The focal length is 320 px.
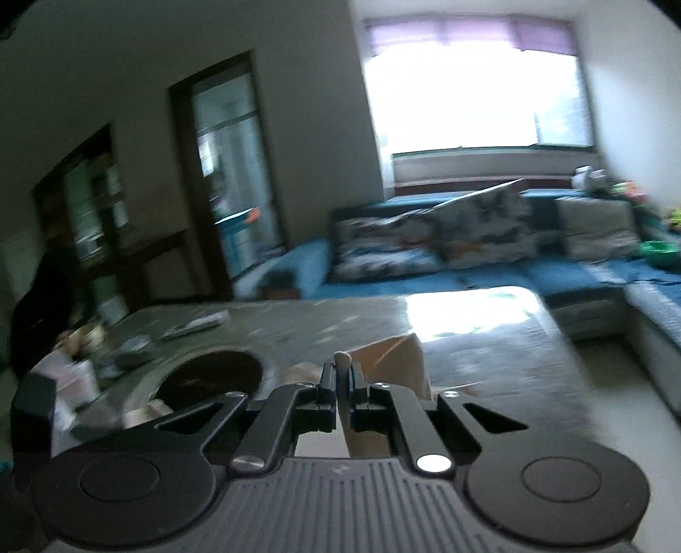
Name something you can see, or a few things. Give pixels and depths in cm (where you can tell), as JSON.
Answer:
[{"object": "remote", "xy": [196, 325], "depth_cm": 74.8}, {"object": "blue sofa", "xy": [566, 272], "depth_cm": 148.2}, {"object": "window", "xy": [468, 85]}, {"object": "green bowl", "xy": [659, 251]}]

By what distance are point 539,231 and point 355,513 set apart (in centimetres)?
228.3

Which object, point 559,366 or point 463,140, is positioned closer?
point 559,366

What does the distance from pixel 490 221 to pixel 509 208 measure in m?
0.163

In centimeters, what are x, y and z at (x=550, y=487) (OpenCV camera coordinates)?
(4.1, 3.7, 4.3)

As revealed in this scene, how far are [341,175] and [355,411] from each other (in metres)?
2.264

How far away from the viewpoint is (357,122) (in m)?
2.000

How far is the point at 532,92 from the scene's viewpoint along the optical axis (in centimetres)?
214.9

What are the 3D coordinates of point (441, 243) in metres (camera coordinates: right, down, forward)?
(0.633, -0.332, 1.934)

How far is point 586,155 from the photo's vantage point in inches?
84.58

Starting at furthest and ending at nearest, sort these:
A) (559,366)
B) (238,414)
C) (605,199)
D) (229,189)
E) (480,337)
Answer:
(229,189)
(605,199)
(480,337)
(559,366)
(238,414)

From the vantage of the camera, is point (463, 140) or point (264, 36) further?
point (463, 140)

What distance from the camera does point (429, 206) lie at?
6.589ft

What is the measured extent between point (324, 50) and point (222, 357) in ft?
7.428

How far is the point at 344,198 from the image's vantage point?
7.328 ft

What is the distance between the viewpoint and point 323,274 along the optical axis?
6.313ft

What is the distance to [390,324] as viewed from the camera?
0.630 metres

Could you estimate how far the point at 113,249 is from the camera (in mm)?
2635
